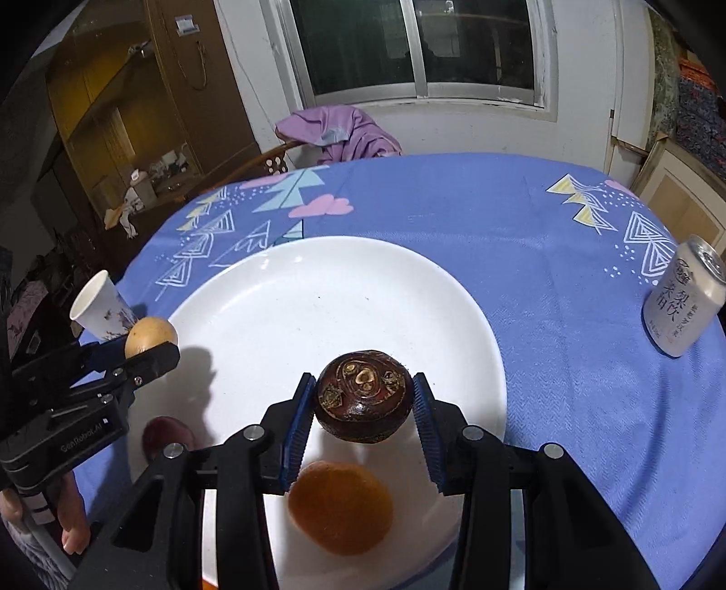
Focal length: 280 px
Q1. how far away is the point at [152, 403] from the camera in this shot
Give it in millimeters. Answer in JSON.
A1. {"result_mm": 161}

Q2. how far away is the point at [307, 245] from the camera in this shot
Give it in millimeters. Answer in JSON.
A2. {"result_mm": 227}

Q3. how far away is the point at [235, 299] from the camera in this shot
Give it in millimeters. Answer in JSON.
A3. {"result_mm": 224}

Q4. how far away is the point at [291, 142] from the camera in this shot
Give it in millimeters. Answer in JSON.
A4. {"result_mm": 879}

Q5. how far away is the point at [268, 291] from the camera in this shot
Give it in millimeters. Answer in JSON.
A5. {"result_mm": 229}

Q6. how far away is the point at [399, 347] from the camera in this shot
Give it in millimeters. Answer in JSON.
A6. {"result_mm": 178}

